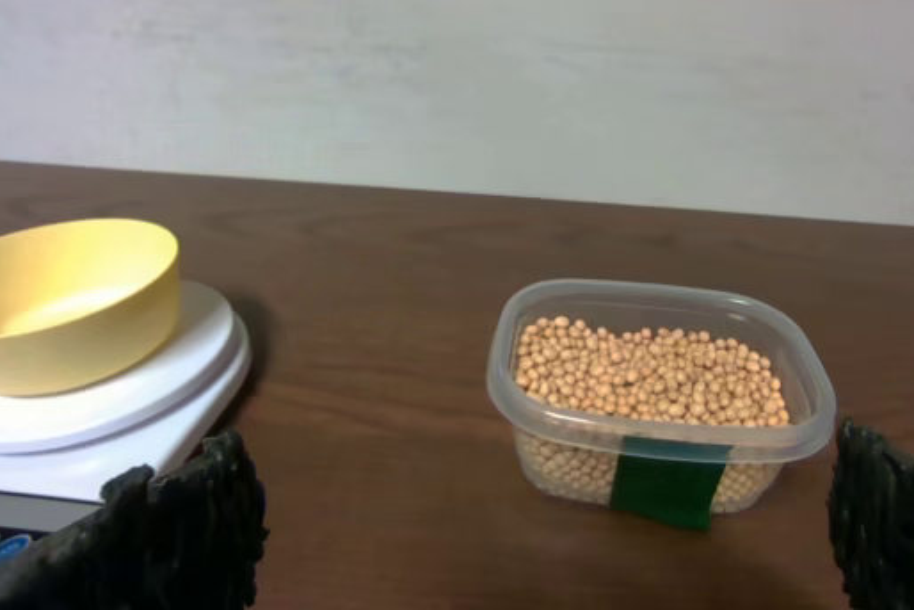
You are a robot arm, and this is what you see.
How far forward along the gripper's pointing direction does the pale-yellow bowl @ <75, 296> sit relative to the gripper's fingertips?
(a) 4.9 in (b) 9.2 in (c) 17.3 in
b
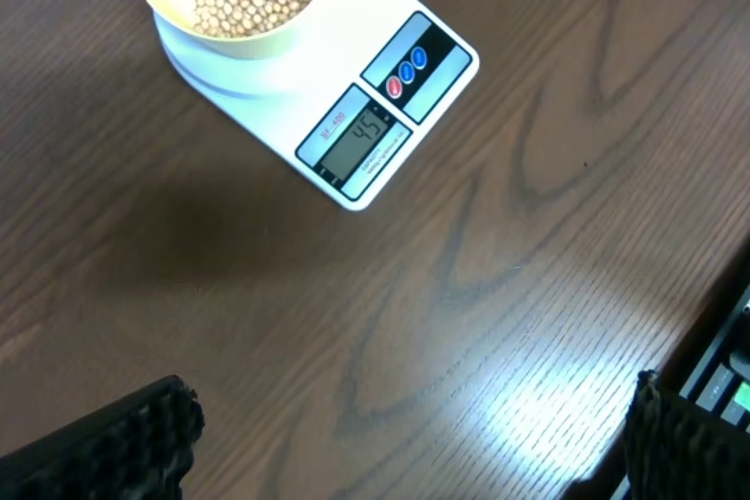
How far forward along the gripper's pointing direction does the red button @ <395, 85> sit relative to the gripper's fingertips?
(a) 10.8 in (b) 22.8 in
a
